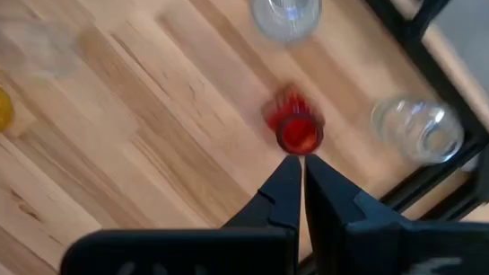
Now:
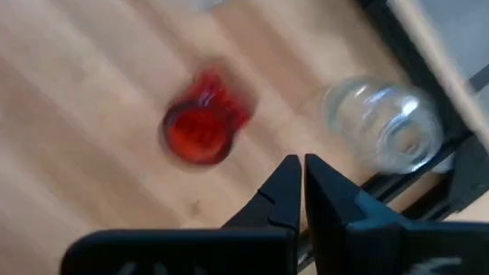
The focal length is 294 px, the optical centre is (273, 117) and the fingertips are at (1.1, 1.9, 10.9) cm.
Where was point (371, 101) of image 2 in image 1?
[410, 112]
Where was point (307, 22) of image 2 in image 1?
[359, 55]
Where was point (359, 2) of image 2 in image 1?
[399, 41]
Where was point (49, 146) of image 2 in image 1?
[171, 150]
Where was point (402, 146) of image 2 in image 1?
[435, 144]
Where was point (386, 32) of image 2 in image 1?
[420, 63]
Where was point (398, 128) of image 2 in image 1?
[431, 131]
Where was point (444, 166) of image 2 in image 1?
[471, 165]
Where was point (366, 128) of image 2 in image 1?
[407, 133]
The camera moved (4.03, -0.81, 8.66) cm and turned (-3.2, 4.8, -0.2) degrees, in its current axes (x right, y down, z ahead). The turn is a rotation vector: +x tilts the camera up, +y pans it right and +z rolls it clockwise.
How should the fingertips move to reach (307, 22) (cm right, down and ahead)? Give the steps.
Match in image 1: (359, 55)
Lens distortion: small
Corrected for the turn = (359, 55) rotated by (3.2, -4.8, 0.2) degrees = (334, 39)
Disparity in x = 334 - 307 = 27 px
Pixels from centre = 334 - 273 = 61 px
Depth = (focal length * move right - pixels from centre * move ahead) / disparity = (294 * 4.03 - 61 * 8.66) / 27 = (1184.82 - 528.26) / 27 = 656.56 / 27 = 24.3 cm
Right of the camera = (x - centre x) * depth / focal length = (307 - 273) * 24.3 / 294 = 2.8 cm
Down from the camera = (y - centre y) * depth / focal length = (22 - 117) * 24.3 / 294 = -7.9 cm
From the fingertips = (right, down, depth) - fingertips = (2.8, -7.9, 24.3) - (1.1, 1.9, 10.9) = (1.7, -9.8, 13.4) cm
Is that point where the fingertips would close? no
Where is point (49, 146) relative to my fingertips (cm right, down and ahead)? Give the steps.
Match in image 1: (171, 150)
Lens distortion: small
Corrected for the turn = (171, 150) rotated by (3.2, -4.8, 0.2) degrees = (143, 134)
Disparity in x = 143 - 49 = 94 px
Pixels from centre = 143 - 273 = -130 px
Depth = (focal length * move right - pixels from centre * move ahead) / disparity = (294 * 4.03 - (-130) * 8.66) / 94 = (1184.82 - (-1125.8)) / 94 = 2310.62 / 94 = 24.6 cm
Right of the camera: about -19.0 cm
Down from the camera: about 2.5 cm
From the fingertips = (right, down, depth) - fingertips = (-19.0, 2.5, 24.6) - (1.1, 1.9, 10.9) = (-20.1, 0.6, 13.7) cm
Is that point where the fingertips would close? no
